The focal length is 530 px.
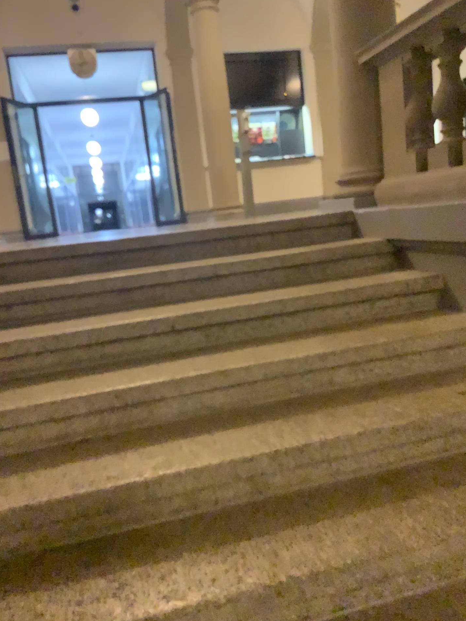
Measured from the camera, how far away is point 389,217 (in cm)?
242

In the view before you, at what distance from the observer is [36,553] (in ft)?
4.55

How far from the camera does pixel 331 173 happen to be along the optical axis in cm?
335

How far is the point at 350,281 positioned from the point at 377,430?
86 centimetres

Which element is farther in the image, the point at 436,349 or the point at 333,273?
the point at 333,273

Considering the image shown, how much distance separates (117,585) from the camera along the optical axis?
4.04 feet

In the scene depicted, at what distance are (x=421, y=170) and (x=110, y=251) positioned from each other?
5.37 ft

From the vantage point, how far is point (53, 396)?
67.4 inches

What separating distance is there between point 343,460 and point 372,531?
0.28m

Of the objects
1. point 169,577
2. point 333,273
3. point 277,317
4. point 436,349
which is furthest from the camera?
point 333,273

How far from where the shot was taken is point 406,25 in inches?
98.4

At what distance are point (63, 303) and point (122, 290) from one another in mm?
259

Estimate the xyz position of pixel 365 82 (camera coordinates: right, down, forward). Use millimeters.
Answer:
(793, -1368, 3138)

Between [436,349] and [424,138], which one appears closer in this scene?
[436,349]

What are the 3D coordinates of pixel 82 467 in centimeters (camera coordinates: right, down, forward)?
(-43, 45, 150)

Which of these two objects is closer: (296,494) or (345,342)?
(296,494)

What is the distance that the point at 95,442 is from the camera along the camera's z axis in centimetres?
168

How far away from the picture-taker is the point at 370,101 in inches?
124

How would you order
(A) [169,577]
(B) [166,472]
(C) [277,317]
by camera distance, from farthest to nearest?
1. (C) [277,317]
2. (B) [166,472]
3. (A) [169,577]

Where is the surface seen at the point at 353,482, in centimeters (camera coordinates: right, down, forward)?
(35, 51, 156)

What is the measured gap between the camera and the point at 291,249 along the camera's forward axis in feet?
8.61

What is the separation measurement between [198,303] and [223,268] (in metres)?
0.33

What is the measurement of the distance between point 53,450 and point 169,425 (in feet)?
1.20
